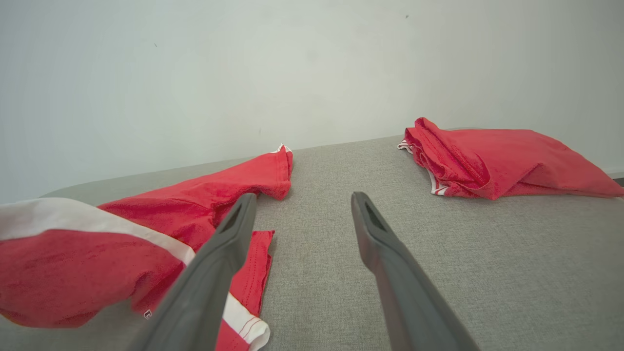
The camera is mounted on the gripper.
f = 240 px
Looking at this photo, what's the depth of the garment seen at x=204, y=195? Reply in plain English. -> The distance from the camera to the garment seen at x=204, y=195 is 272 millimetres.
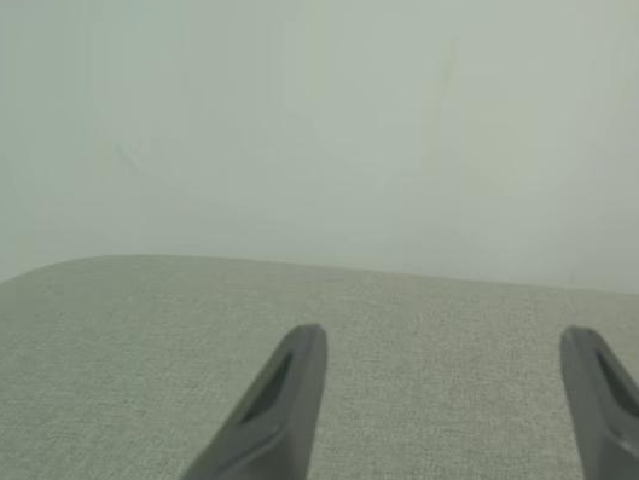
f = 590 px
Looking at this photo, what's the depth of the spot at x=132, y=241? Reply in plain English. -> The distance from the camera to the spot at x=132, y=241 is 655 millimetres.
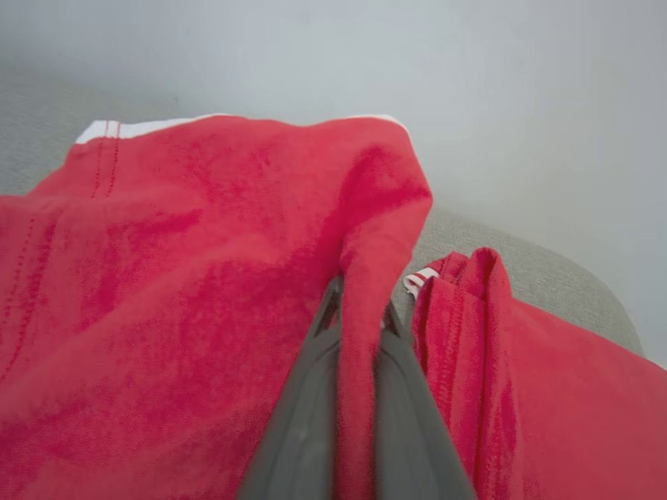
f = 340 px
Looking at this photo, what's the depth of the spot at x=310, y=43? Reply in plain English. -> The distance from the camera to the spot at x=310, y=43 is 342 millimetres.
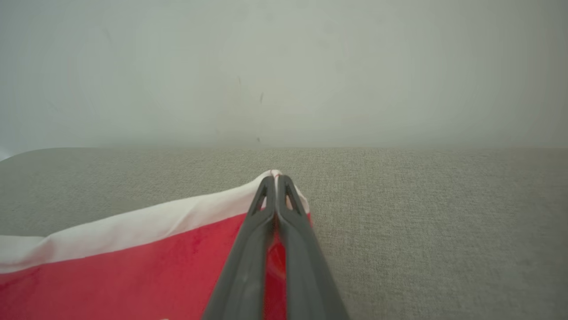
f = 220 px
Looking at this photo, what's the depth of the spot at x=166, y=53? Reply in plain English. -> The distance from the camera to the spot at x=166, y=53 is 348 millimetres.
